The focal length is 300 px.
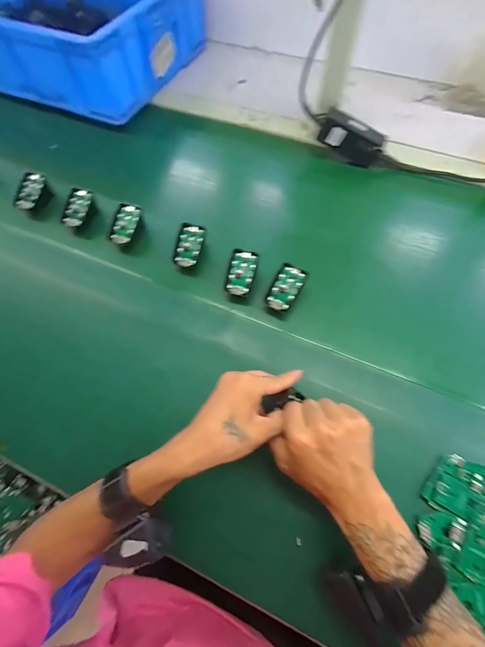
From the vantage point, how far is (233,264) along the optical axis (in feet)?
1.468

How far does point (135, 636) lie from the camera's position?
0.371 m

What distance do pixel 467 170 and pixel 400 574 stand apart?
64.1 centimetres

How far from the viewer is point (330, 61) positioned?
474 millimetres

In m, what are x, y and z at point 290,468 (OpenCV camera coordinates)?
(0.049, 0.151, 0.312)

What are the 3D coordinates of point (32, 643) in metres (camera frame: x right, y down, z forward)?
(-0.182, 0.277, 0.260)

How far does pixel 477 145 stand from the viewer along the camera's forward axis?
22.96 inches

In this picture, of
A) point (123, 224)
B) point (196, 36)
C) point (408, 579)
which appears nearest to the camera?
point (408, 579)

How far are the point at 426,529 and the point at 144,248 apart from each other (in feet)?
2.718

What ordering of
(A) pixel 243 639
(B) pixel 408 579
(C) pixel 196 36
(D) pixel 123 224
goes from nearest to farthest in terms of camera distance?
(B) pixel 408 579 → (A) pixel 243 639 → (D) pixel 123 224 → (C) pixel 196 36

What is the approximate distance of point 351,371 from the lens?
702 millimetres

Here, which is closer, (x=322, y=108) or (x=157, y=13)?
(x=322, y=108)

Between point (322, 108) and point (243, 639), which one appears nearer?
point (243, 639)

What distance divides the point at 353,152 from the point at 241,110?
28.2cm

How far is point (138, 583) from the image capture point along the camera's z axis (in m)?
0.423

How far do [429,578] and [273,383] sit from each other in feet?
0.668

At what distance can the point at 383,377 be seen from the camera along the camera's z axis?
683 millimetres

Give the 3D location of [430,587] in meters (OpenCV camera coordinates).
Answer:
(0.154, 0.215, 0.246)

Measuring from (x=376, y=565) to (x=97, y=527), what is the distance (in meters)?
0.263

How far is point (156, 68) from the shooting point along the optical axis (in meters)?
0.674

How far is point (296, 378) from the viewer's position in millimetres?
349

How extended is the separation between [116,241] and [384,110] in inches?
25.33

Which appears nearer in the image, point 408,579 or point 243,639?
point 408,579
